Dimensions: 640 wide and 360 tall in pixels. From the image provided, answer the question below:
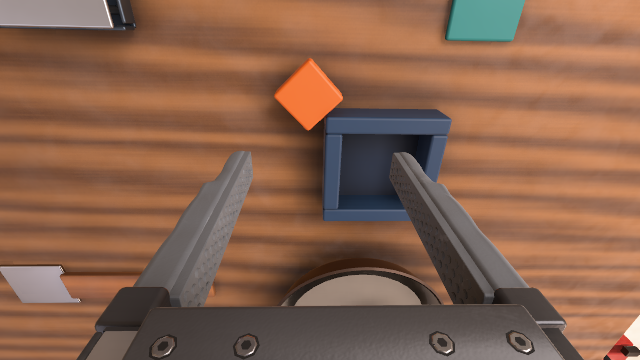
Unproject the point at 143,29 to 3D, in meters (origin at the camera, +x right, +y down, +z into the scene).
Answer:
(-0.173, -0.148, 0.281)

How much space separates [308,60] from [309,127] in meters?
0.064

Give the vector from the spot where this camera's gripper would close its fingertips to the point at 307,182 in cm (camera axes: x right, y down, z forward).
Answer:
(-1.7, 1.2, 19.9)

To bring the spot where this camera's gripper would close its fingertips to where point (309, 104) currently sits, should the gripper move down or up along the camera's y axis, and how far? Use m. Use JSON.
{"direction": "up", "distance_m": 0.066}

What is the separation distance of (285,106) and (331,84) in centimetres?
5.0

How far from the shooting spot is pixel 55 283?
433mm

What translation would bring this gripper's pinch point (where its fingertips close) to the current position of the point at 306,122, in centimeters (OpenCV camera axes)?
(-1.5, -5.0, 12.4)

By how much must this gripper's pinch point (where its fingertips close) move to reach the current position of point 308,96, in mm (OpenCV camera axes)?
(-12, -73, 111)

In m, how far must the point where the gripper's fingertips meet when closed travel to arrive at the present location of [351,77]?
0.175

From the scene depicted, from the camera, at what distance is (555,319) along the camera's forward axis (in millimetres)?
69

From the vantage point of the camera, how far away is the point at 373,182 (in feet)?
1.191

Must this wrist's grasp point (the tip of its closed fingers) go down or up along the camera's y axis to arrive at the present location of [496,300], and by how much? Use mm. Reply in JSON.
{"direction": "down", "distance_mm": 41}

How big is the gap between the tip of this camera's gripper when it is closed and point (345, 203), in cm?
19.2

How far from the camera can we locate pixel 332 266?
0.379 metres

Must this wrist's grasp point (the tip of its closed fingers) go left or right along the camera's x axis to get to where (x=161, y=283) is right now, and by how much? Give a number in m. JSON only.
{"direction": "left", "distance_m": 0.044}

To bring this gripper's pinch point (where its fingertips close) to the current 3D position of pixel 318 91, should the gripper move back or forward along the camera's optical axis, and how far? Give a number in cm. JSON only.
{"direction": "forward", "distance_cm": 10.9}

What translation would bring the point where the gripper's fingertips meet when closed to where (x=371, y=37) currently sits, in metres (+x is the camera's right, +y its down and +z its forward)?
(0.051, -0.135, 0.122)

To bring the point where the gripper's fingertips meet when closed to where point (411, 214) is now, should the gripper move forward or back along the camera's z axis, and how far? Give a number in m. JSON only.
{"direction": "back", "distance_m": 0.034}

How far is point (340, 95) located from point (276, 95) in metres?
0.063

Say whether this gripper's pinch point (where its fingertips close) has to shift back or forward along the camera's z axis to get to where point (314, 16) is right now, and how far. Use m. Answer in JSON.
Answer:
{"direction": "forward", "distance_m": 0.111}
